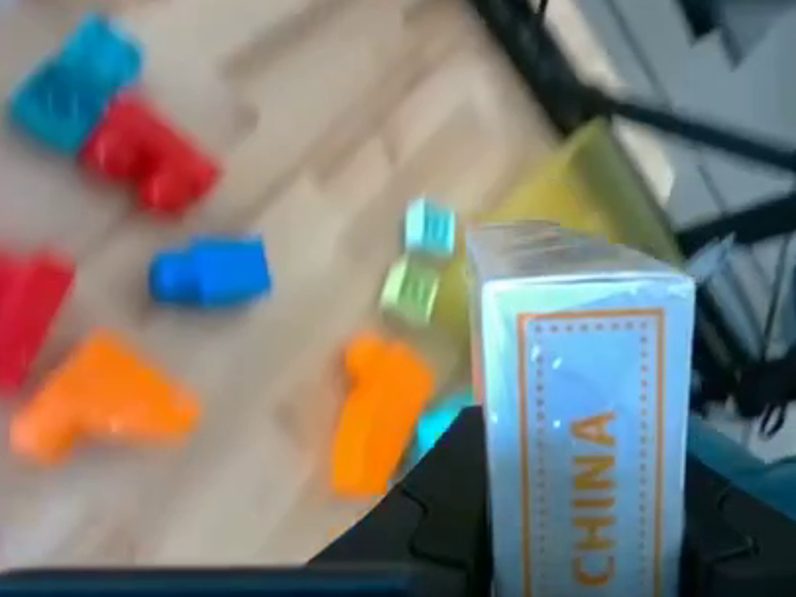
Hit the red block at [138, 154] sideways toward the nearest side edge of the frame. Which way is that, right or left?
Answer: left
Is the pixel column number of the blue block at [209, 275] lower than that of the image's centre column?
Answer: yes
